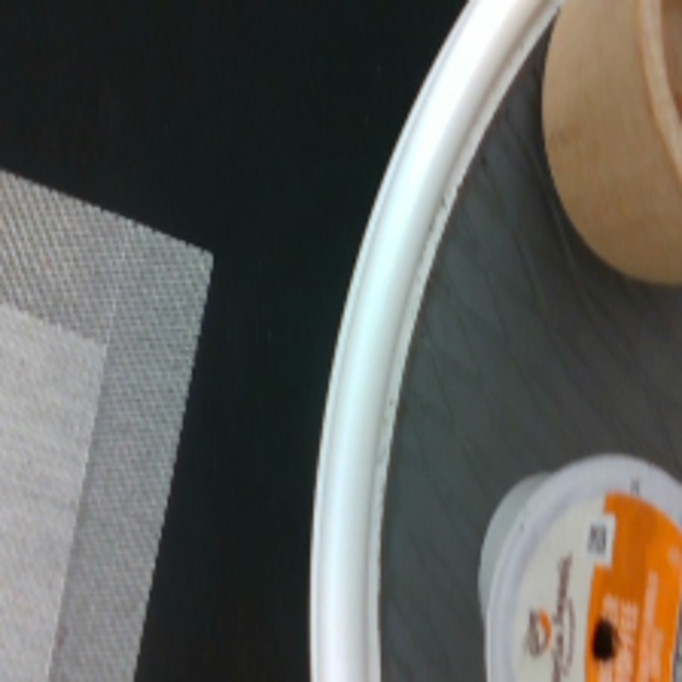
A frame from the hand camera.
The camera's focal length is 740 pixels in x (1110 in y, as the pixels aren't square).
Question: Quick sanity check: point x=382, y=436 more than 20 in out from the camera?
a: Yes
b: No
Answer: b: No

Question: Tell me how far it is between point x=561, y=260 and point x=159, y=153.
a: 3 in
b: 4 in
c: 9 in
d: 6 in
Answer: c: 9 in

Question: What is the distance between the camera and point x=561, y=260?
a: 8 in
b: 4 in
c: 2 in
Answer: a: 8 in

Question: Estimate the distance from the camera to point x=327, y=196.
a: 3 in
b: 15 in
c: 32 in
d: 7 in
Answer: b: 15 in

